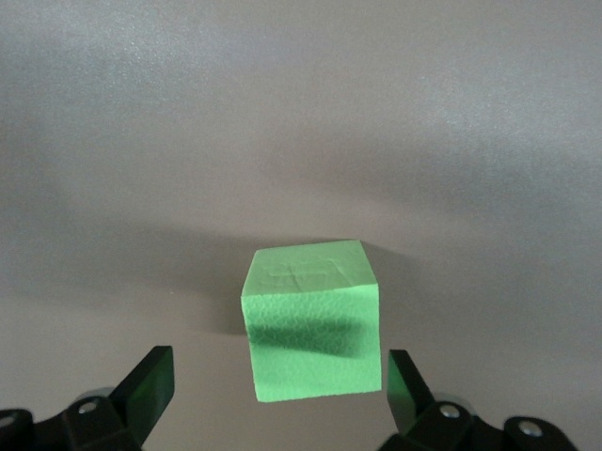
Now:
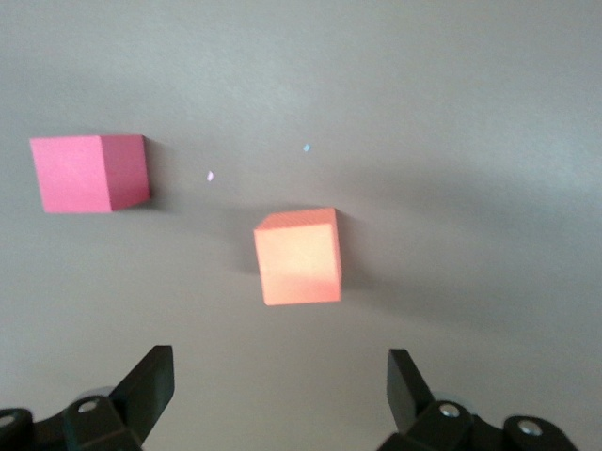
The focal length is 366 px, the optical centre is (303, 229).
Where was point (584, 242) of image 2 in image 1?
[268, 147]
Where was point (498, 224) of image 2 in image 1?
[129, 124]
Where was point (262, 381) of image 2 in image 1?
out of view
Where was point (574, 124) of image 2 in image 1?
out of view
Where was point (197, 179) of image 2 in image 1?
out of view
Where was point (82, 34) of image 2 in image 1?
out of view
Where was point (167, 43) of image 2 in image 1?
out of view
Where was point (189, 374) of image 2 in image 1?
out of view
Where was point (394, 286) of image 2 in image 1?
[6, 238]
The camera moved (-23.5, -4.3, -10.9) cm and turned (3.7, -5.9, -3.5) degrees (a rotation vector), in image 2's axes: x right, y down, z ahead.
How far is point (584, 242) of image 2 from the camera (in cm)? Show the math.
Match in image 1: (268, 147)
Lens distortion: small
Corrected for the turn = (268, 147) rotated by (-3.7, 5.9, 3.5) degrees = (310, 171)
Disparity in x = 310 - 584 = -274 px
Pixels from centre = 310 - 303 = 7 px
Depth = (focal length · move right - pixels from centre · move ahead) / disparity = (366 · (-23.5) - 7 · (-10.9)) / (-274) = (-8601 - (-76.3)) / (-274) = -8524.7 / (-274) = 31.1 cm
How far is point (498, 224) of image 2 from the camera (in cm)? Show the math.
Match in image 1: (129, 124)
Lens distortion: small
Corrected for the turn = (129, 124) rotated by (-3.7, 5.9, 3.5) degrees = (181, 144)
Disparity in x = 181 - 498 = -317 px
Pixels from centre = 181 - 303 = -122 px
Depth = (focal length · move right - pixels from centre · move ahead) / disparity = (366 · (-23.5) - (-122) · (-10.9)) / (-317) = (-8601 - 1329.8) / (-317) = -9930.8 / (-317) = 31.3 cm
